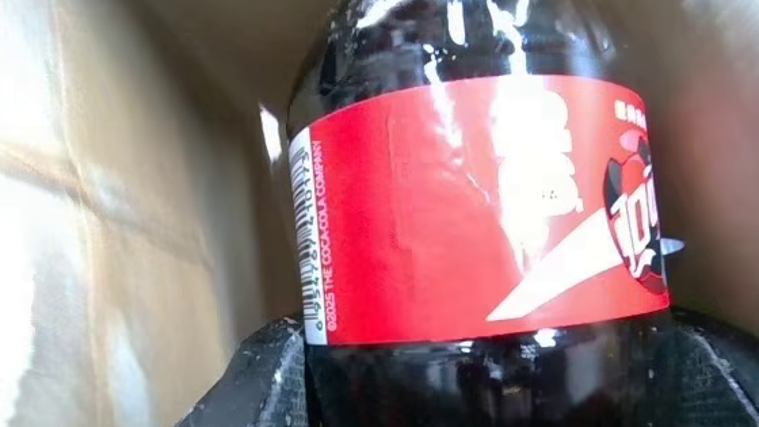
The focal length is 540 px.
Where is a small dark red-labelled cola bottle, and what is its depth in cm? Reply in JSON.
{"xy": [485, 297], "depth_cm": 6.8}
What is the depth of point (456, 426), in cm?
6.8
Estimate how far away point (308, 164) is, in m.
0.078
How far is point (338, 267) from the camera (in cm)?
7.5
